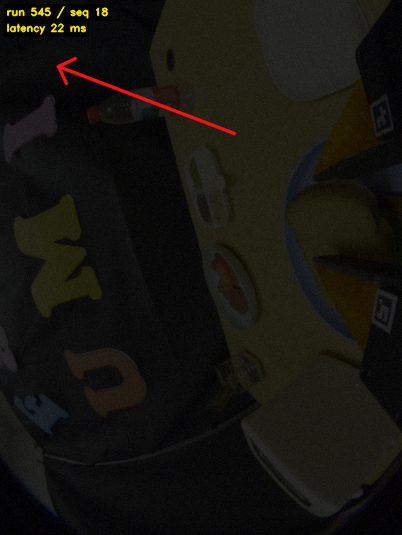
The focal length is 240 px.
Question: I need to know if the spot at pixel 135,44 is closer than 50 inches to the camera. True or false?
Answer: True.

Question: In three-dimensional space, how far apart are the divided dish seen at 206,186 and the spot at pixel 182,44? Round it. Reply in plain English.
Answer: 13 inches or so.

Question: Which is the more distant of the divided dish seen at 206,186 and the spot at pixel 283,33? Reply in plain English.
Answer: Farther: the divided dish seen at 206,186

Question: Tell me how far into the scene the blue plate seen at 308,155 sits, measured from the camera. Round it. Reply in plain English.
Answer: 7 inches.

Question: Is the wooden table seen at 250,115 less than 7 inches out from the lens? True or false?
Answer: False.

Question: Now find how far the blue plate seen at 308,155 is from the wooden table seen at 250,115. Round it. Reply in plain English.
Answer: My estimate is 5 inches.

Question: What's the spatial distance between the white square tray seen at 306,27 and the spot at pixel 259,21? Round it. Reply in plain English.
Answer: approx 3 inches

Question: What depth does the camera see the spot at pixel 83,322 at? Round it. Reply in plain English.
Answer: About 29 inches.

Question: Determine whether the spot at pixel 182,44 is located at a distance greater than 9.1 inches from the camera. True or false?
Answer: True.

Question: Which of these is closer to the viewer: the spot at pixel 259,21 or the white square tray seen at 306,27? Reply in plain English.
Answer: The white square tray seen at 306,27 is nearer the lens.

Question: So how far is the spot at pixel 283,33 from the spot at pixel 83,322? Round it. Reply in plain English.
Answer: Roughly 37 inches.

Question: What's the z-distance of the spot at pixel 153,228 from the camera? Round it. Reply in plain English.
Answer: The spot at pixel 153,228 sits about 30 inches away.

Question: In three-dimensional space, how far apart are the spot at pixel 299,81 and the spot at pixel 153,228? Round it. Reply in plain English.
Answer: About 26 inches.

